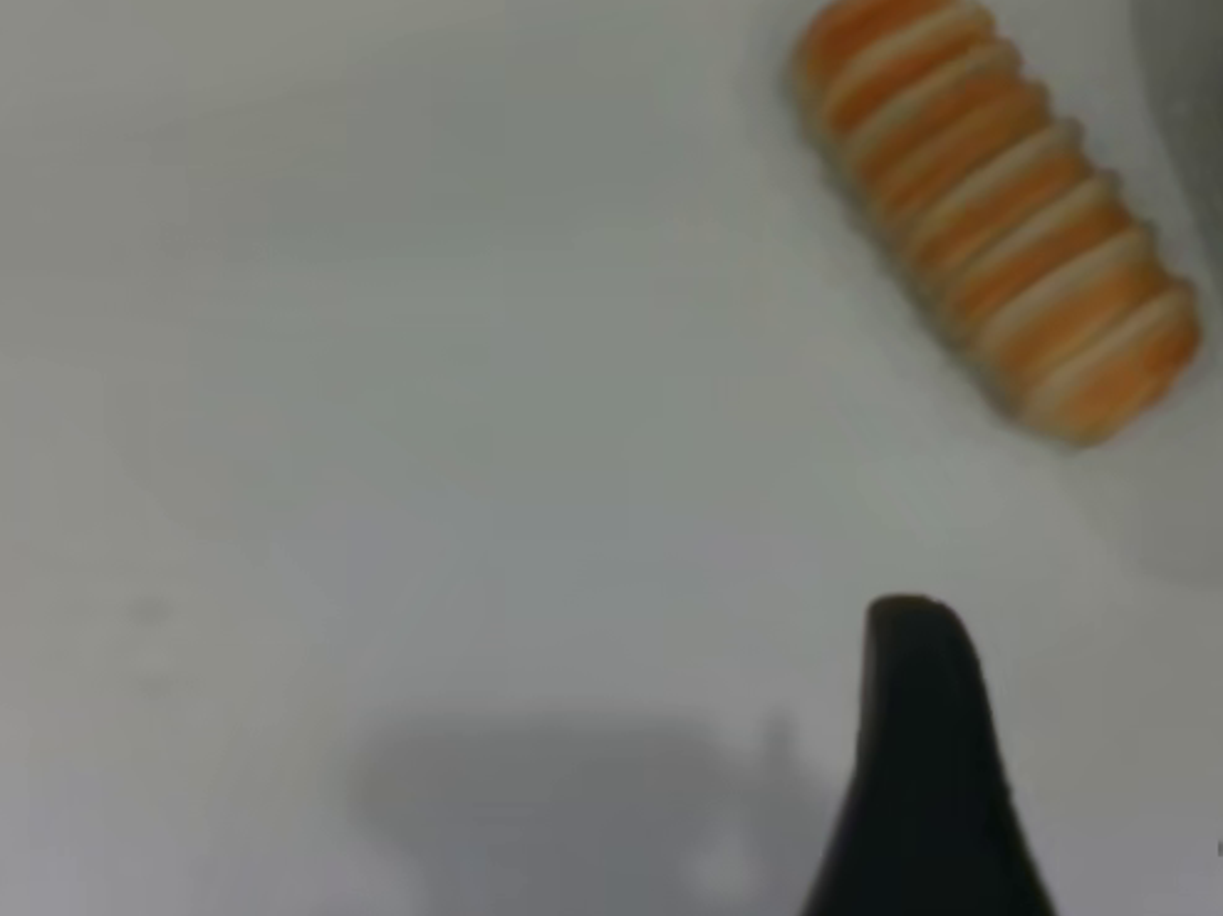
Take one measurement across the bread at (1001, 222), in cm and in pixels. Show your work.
Physical size ≈ 14.6 cm
Endpoints: (833, 0), (1143, 411)
Apparent size = √((1143 - 833)² + (411 - 0)²) = 515 px
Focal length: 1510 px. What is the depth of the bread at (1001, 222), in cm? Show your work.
Depth = focal length · physical size / apparent size = 1510 · 14.6 / 515 = 42.8 cm
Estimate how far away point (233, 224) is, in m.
0.448
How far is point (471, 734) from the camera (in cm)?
41.1
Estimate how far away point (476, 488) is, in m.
0.430
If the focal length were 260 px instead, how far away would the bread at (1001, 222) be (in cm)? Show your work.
Depth = focal length · physical size / apparent size = 260 · 14.6 / 515 = 7.4 cm
